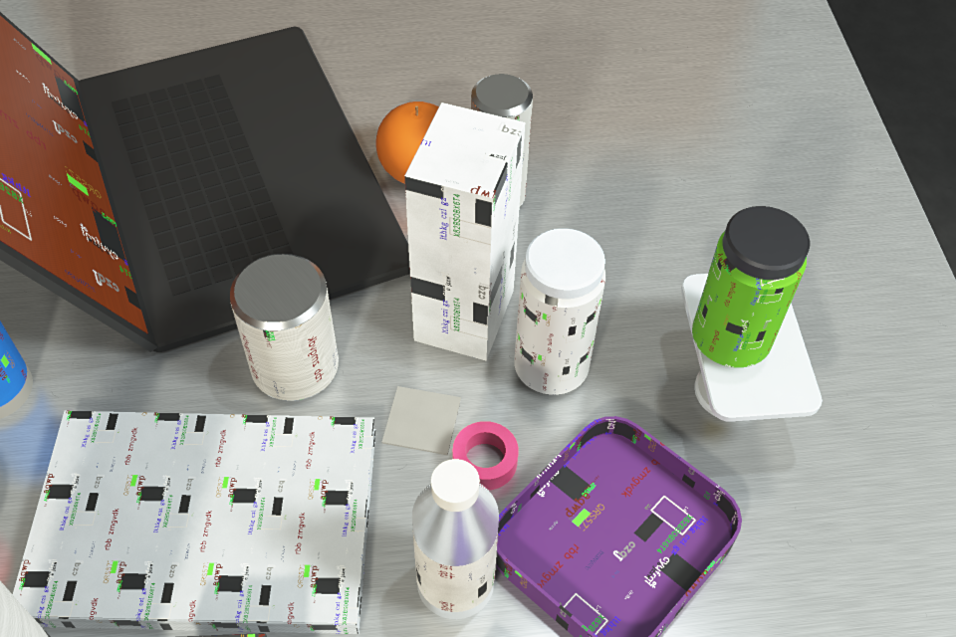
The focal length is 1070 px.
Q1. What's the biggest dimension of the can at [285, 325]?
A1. about 12.4 centimetres

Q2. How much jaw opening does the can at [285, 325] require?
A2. about 7.2 centimetres

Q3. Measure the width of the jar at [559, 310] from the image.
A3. about 6.2 centimetres

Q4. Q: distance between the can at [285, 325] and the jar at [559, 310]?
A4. about 20.5 centimetres

